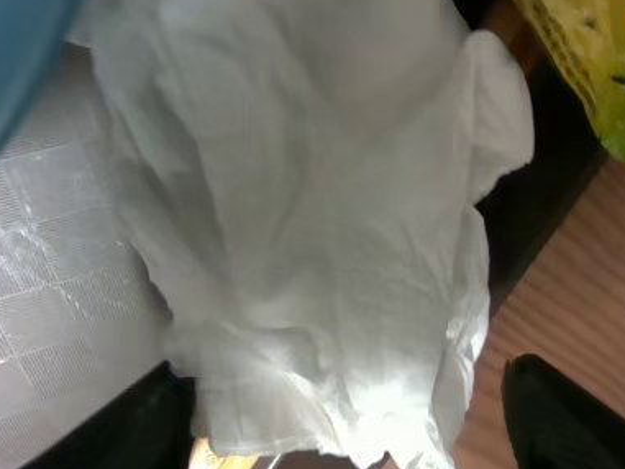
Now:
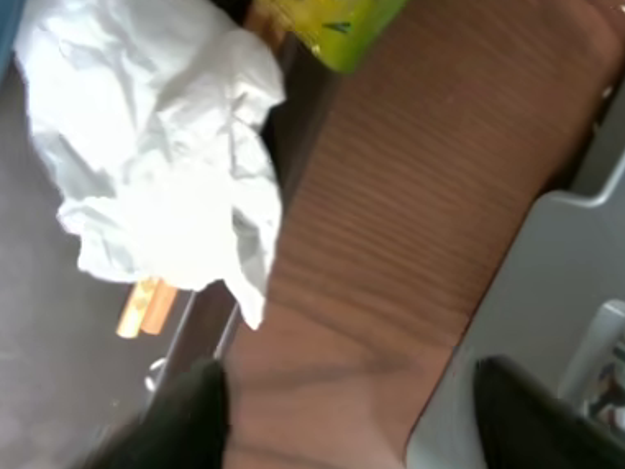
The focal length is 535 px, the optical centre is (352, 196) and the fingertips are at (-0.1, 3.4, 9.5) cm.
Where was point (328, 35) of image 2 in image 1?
[617, 95]
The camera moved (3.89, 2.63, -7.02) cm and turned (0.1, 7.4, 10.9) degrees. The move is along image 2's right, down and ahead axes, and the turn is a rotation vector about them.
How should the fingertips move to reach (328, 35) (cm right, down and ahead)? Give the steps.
In image 1: (617, 95)
Lens distortion: small
Corrected for the turn = (617, 95) rotated by (-0.1, -7.4, -10.9) degrees = (514, 62)
Shift in x = 514 - 328 = 186 px
Pixels from centre = 514 - 352 = 162 px
Depth = (focal length * move right - pixels from centre * move ahead) / shift = (535 * 3.89 - 162 * (-7.02)) / 186 = (2081.15 - (-1137.24)) / 186 = 3218.39 / 186 = 17.3 cm
Right of the camera = (x - centre x) * depth / focal length = (328 - 352) * 17.3 / 535 = -0.8 cm
Down from the camera = (y - centre y) * depth / focal length = (35 - 196) * 17.3 / 535 = -5.2 cm
From the fingertips = (right, down, depth) - fingertips = (-0.8, -5.2, 17.3) - (-0.1, 3.4, 9.5) = (-0.7, -8.6, 7.8) cm
Would the fingertips close on that exact spot? no
